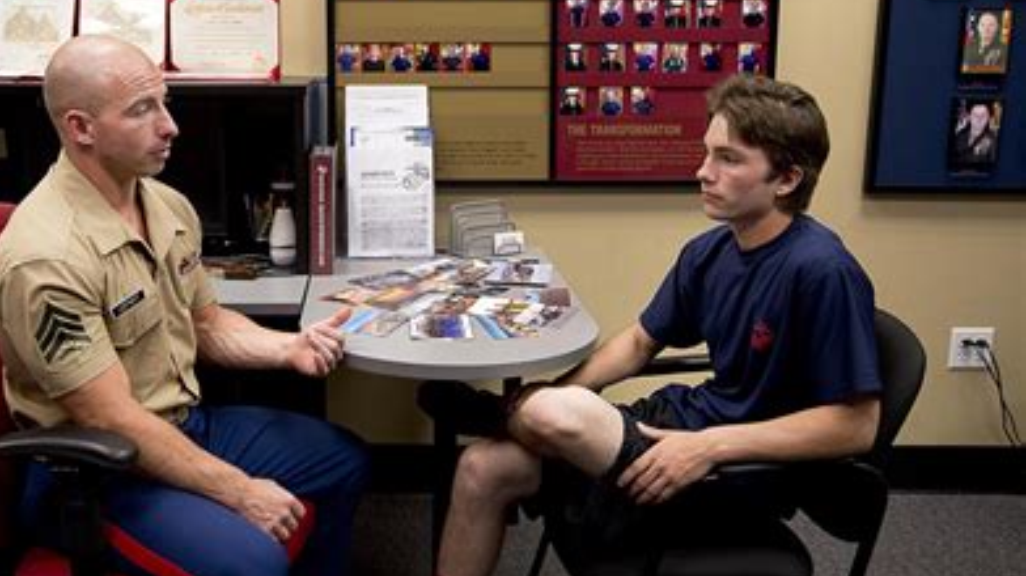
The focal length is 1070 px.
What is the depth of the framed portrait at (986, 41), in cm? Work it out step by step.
Opposite edges: (986, 8), (986, 75)
Actual size ≈ 17.3 cm
Size in pixels = 75 − 8 = 67 px
Distance from the camera = focal length × actual size ÷ size in pixels = 1070 × 17.3 ÷ 67 = 276.3 cm
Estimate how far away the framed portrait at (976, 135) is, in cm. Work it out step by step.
Opposite edges: (979, 96), (971, 172)
Actual size ≈ 19.9 cm
Size in pixels = √((979 − 971)² + (172 − 96)²) = 76 px
Distance from the camera = focal length × actual size ÷ size in pixels = 1070 × 19.9 ÷ 76 = 280.2 cm
